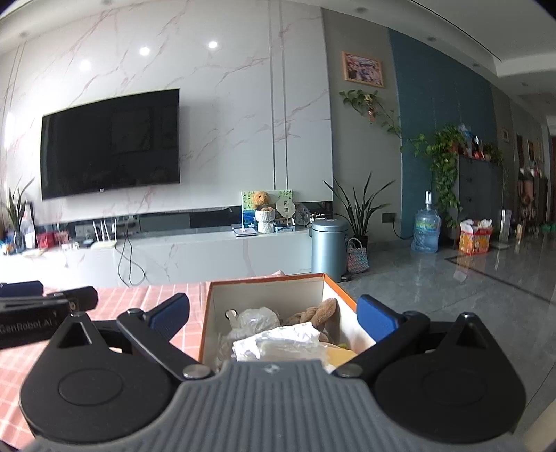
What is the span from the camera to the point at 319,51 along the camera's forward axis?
5.740ft

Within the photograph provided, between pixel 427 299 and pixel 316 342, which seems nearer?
pixel 316 342

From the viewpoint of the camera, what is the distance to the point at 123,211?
5.453 ft

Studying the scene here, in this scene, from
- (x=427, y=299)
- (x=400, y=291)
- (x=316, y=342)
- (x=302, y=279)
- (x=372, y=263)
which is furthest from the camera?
(x=372, y=263)

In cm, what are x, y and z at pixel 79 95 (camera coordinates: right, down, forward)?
(-151.0, -107.7, 137.0)

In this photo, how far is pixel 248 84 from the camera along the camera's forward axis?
169.3 centimetres

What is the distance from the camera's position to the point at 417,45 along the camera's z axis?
6.278 ft

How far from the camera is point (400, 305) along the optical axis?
129.5 centimetres

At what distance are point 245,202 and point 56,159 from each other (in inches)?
59.47

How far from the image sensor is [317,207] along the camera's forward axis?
2.02m

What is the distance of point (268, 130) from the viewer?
1805 mm

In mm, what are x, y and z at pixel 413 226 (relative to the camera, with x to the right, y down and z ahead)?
(1353, -79, 2297)

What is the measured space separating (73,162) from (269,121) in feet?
4.87

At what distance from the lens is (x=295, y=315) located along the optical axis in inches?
17.08

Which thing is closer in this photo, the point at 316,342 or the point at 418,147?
the point at 316,342

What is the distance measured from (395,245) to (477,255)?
87.5 cm

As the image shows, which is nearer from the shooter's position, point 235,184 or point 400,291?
point 400,291

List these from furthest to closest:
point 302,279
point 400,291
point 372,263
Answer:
point 372,263 > point 400,291 > point 302,279

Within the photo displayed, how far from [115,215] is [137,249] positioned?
397 millimetres

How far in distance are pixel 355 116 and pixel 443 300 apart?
1.57 metres

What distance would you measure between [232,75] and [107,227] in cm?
143.3

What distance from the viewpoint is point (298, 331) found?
0.29 meters

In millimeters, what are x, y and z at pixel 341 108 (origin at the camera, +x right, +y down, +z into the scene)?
(550, -1035, 1920)
